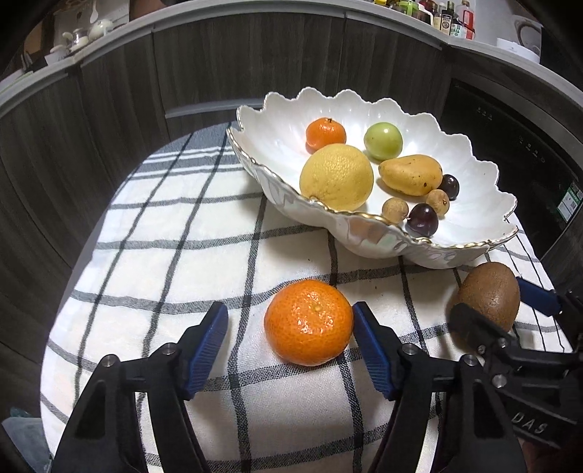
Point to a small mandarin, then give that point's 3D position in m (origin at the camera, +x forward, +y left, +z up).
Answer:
[325, 133], at (0.221, -0.040, 0.124)

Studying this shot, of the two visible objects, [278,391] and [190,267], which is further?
[190,267]

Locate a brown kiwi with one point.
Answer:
(489,295)

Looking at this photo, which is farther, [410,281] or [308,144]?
[308,144]

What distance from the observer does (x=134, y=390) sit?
0.056 m

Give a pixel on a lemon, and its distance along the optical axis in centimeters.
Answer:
(335,177), 14.4 centimeters

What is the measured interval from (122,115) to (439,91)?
116.5 cm

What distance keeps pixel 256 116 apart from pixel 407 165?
158 millimetres

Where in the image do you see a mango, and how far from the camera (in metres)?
[409, 174], 0.181 metres

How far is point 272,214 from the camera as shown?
0.619 ft

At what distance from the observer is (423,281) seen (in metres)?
0.152

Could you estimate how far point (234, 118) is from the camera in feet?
2.131

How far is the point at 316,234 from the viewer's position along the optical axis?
0.577ft

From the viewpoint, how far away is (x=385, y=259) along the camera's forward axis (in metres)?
0.163

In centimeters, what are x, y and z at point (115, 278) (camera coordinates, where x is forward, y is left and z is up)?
(13.8, 13.8, -2.5)

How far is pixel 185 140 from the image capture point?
0.289 metres

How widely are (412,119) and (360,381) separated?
323 mm

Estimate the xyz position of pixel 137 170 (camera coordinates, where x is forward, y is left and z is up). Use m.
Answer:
(0.238, 0.203, 0.102)

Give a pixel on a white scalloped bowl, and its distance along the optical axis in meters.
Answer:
[276, 153], 0.215 meters

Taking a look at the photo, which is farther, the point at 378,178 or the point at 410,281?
the point at 378,178

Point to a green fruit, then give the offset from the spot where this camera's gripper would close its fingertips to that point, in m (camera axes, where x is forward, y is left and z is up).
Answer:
(383, 141), offset (0.087, -0.106, 0.154)

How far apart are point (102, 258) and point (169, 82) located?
69.6cm

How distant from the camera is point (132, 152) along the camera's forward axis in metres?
0.684
